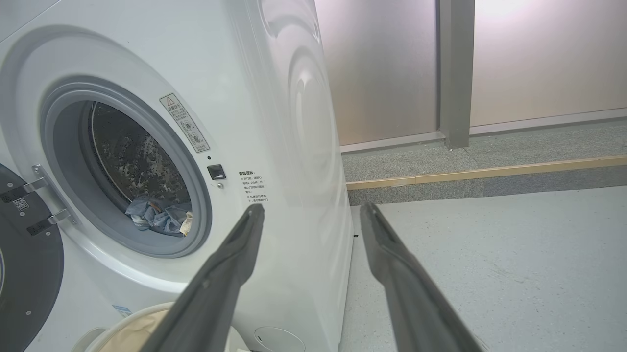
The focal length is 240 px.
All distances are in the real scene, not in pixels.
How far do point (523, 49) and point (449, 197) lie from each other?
0.675 meters

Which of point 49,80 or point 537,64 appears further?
point 537,64

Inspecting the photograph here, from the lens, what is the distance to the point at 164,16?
0.816ft

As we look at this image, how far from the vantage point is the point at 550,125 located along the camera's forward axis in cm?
101.6

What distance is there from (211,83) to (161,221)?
1.282ft

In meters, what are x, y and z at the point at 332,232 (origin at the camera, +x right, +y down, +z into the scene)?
(0.047, 0.134, 0.554)

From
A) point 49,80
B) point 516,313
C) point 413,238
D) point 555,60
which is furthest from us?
point 555,60

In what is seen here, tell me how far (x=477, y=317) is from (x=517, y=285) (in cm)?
15.0

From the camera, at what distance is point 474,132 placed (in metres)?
1.096

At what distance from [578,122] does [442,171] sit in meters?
0.690

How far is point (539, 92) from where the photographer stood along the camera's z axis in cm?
98.8

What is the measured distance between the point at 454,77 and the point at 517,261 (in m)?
0.718

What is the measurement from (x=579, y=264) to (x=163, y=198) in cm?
104.8

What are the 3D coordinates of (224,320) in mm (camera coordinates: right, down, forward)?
(-25, 41, 67)

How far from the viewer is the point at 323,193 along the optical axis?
1.653 feet

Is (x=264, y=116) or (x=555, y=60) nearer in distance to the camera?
(x=264, y=116)

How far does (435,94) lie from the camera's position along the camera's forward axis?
108.3cm

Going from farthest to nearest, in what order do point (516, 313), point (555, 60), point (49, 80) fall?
point (555, 60)
point (516, 313)
point (49, 80)

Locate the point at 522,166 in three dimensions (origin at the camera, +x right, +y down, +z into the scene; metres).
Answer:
(0.751, -0.027, 0.836)

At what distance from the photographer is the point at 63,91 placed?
1.120ft

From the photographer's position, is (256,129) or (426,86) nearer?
(256,129)

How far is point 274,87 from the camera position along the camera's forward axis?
12.38 inches

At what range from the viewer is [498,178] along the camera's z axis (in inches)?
34.04
